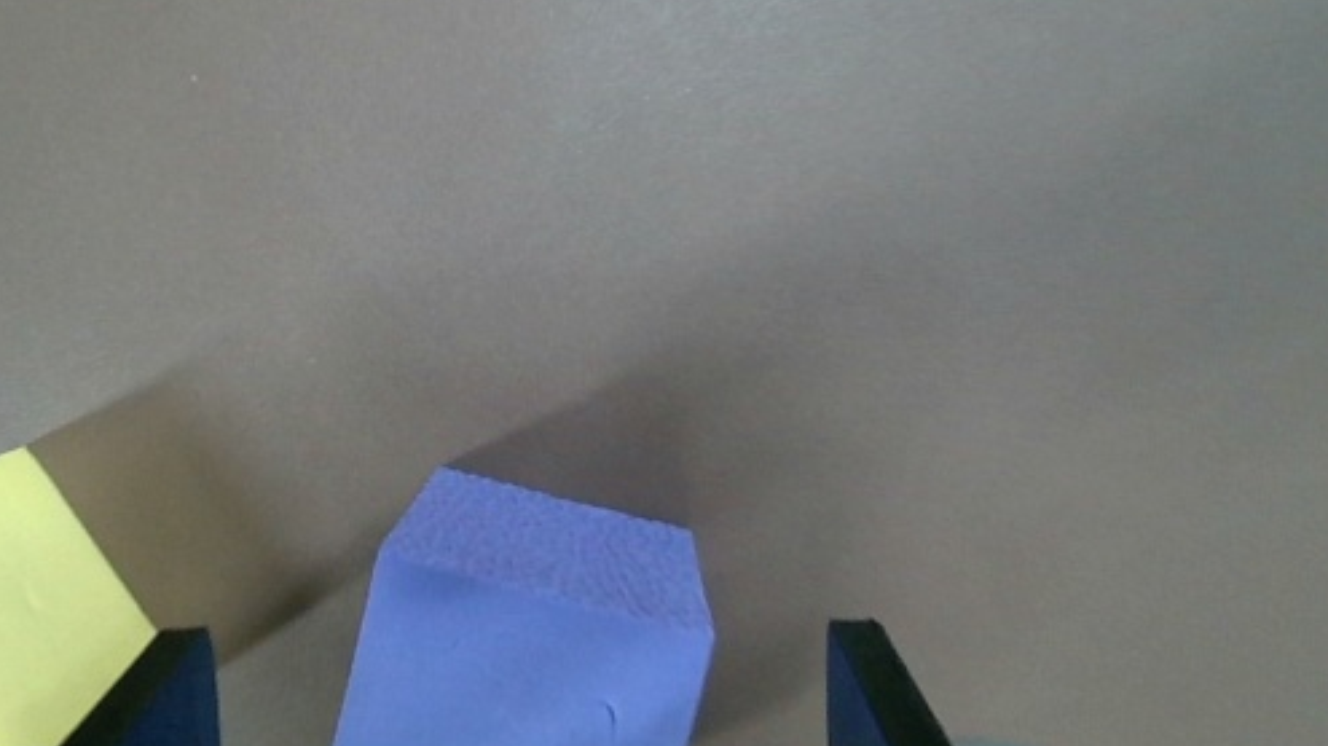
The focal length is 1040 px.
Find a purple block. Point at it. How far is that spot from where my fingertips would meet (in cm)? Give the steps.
Where the fingertips would meet: at (522, 642), depth ~ 16.4 cm
Purple block: at (535, 637), depth ~ 17.9 cm
Ahead = object depth - fingertip depth = 17.9 - 16.4 = 1.5 cm
Right of the fingertips ~ 0.1 cm
Down from the fingertips ~ 0.5 cm
Distance = sqrt(ahead**2 + right**2 + down**2) = sqrt(1.5**2 + 0.1**2 + 0.5**2) = 1.6 cm
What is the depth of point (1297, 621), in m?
0.235
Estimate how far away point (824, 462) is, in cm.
23.6
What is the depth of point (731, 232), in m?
0.234
